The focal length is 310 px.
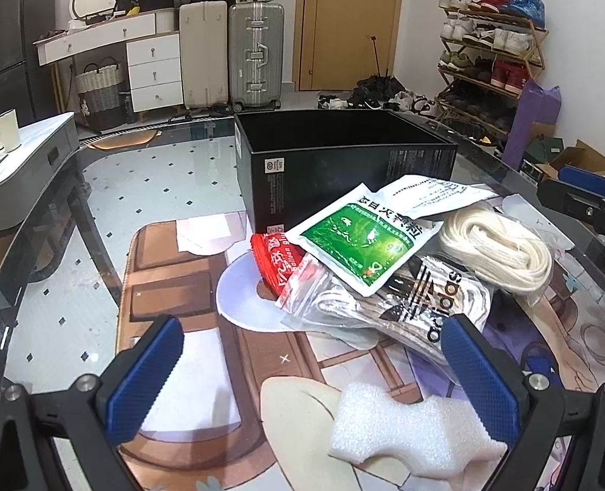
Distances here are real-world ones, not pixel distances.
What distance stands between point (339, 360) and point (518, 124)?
1546 mm

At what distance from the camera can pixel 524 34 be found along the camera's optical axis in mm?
931

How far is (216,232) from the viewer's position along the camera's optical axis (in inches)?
9.51

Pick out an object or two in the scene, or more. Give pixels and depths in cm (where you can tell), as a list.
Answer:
- green-and-white packet (356, 239): 17.4 cm
- shoe rack (491, 54)
- red bag (277, 265): 18.4 cm
- open black box (345, 165): 20.8 cm

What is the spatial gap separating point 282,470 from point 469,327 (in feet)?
0.339

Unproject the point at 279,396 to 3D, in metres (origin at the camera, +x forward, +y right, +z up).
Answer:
(0.144, -0.012, -0.078)

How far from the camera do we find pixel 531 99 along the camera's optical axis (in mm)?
1015

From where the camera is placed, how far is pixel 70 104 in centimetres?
157.7

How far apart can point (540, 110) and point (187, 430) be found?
1.631 meters

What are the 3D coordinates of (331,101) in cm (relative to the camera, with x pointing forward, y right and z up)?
(164.3, 16.2, 83.8)

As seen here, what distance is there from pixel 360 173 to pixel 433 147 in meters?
0.067

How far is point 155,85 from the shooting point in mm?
1546

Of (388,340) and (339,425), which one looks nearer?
(339,425)

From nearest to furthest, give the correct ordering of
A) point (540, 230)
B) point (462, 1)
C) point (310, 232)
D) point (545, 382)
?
point (545, 382) < point (310, 232) < point (540, 230) < point (462, 1)

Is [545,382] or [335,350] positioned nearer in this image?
[545,382]

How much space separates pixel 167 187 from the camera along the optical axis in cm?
31.4

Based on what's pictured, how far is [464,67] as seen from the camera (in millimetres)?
1390

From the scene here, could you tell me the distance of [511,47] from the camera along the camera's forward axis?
1.005m
